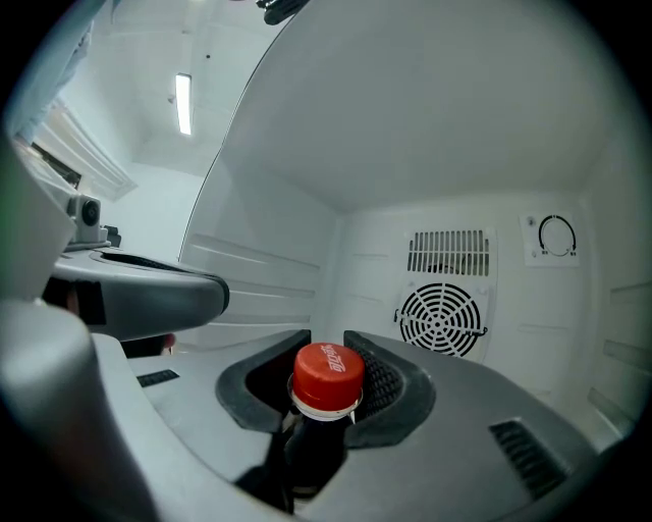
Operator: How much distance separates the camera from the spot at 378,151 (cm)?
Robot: 11.9
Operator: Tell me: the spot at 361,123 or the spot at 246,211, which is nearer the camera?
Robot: spot at 361,123
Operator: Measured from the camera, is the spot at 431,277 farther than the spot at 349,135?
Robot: Yep.
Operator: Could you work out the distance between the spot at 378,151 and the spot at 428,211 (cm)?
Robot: 10.2
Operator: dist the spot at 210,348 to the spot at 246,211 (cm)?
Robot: 17.5
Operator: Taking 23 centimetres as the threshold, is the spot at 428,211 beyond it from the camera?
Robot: Nope.
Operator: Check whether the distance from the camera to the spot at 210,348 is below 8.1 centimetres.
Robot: Nope.
